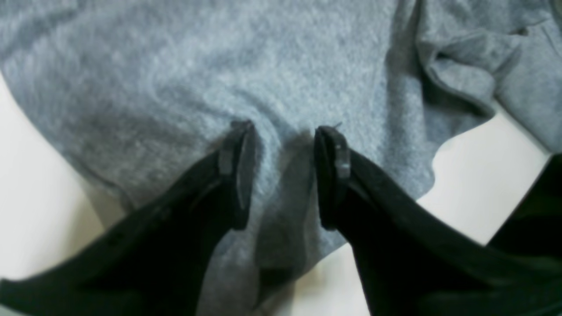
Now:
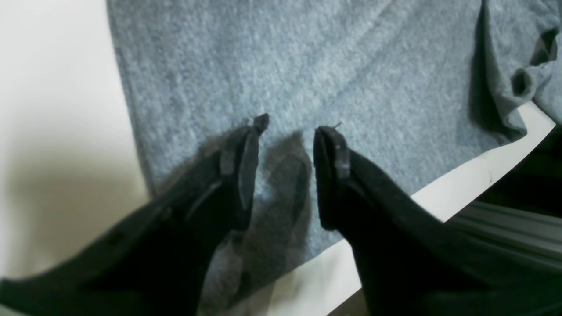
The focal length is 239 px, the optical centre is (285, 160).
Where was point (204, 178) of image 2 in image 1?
on the gripper
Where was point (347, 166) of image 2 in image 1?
on the gripper
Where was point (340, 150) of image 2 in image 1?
on the gripper
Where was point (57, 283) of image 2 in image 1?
on the gripper
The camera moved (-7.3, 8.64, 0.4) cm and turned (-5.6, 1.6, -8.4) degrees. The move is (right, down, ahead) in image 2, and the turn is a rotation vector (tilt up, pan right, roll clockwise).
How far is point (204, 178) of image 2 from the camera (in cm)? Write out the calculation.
Match in image 1: it moves with the camera, so can't triangulate
Estimated depth ≈ 7.8 cm
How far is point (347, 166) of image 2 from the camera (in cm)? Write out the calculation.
Match in image 1: it moves with the camera, so can't triangulate
Estimated depth ≈ 8.0 cm
